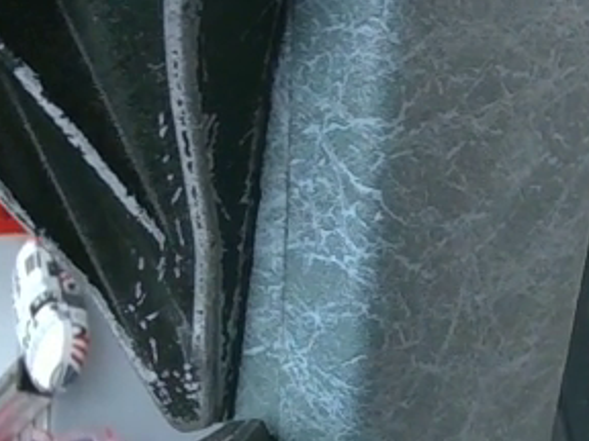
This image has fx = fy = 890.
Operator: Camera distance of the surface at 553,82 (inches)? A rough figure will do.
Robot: 6in
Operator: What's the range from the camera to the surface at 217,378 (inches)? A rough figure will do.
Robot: 6in
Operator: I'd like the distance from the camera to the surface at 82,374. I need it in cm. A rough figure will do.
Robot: 67cm
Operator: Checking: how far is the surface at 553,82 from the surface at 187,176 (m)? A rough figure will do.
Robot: 0.06m
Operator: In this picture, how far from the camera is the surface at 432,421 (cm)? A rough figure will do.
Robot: 14cm
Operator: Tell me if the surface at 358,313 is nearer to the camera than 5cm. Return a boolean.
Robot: false
